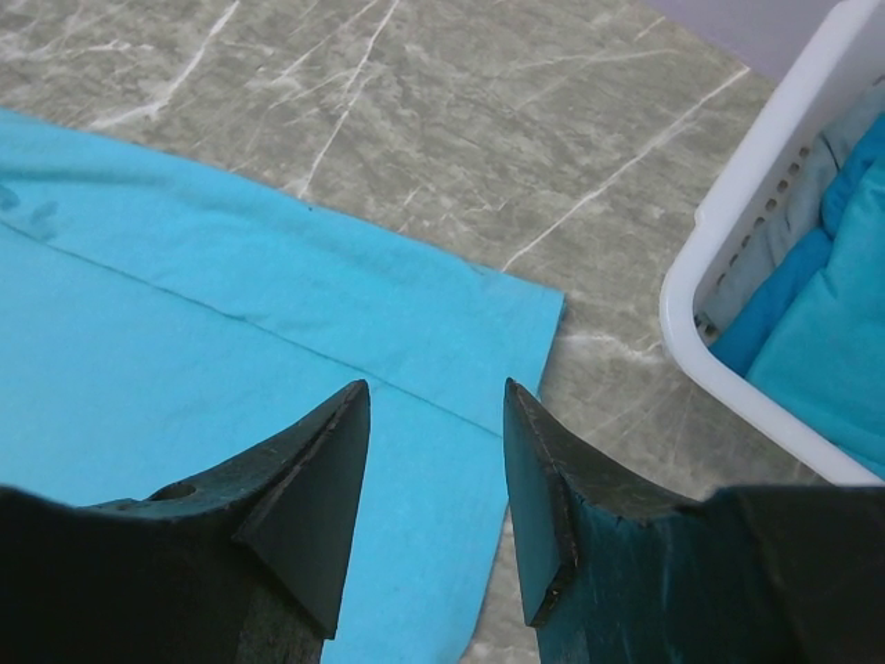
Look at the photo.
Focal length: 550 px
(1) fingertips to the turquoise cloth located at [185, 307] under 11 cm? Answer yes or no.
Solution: no
